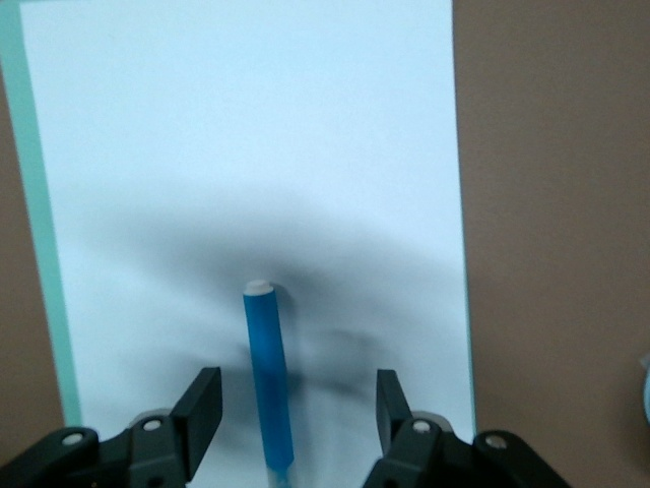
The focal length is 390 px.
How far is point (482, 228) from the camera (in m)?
0.21
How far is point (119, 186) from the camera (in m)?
0.20
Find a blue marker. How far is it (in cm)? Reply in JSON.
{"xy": [260, 304], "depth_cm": 19.5}
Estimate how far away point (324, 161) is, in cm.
20.1
